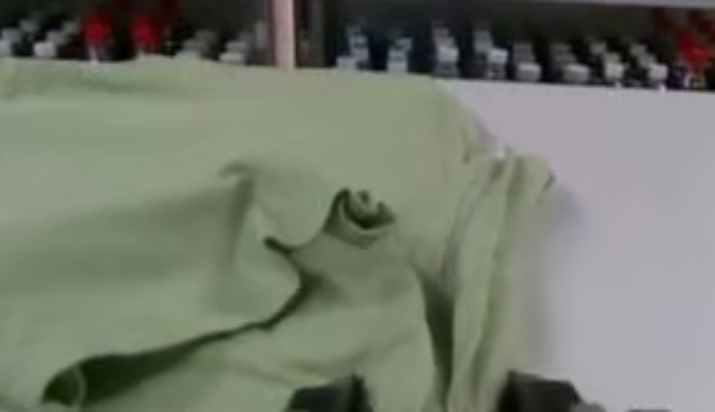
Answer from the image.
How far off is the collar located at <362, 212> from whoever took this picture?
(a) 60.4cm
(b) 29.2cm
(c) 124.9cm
b
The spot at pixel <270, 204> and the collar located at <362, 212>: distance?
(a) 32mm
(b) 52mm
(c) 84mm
a
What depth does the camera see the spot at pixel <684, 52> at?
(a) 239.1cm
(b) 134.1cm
b
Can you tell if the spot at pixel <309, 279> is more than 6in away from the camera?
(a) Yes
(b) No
a
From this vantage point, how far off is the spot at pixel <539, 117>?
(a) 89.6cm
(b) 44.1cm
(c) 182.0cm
b
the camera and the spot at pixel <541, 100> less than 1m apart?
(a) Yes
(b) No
a
